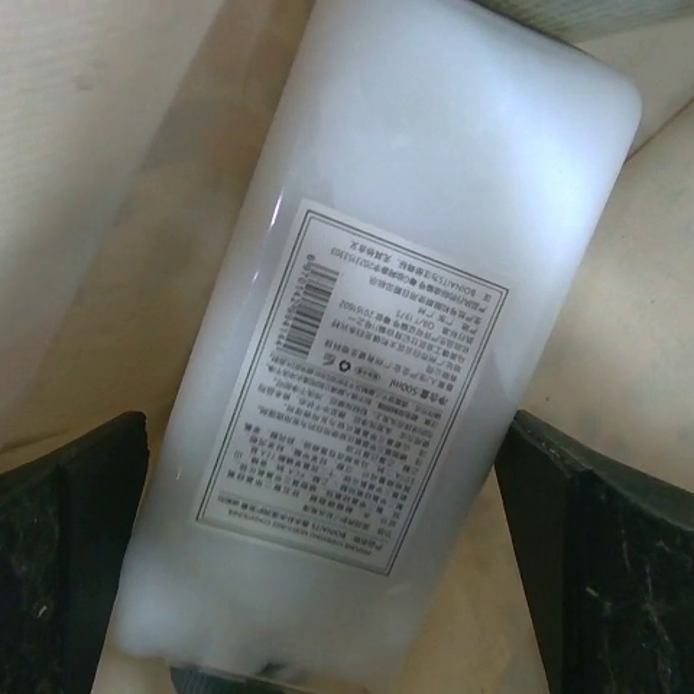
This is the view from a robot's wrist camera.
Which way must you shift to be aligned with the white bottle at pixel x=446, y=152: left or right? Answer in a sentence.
For alignment with the white bottle at pixel x=446, y=152, the direction of travel is right.
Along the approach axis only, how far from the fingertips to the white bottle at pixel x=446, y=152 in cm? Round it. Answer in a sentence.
For the fingertips to be even with the white bottle at pixel x=446, y=152, the arm must advance 2 cm.
